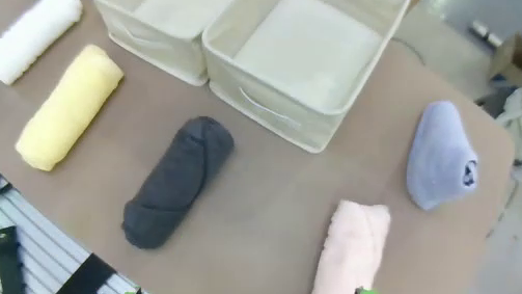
- In a per-half count of items, which half's total, left or right, does the pink towel at (x=350, y=260) add to?
= right
- If you covered the right half of this photo with your hand, would most of the pink towel at (x=350, y=260) still be visible?
= no
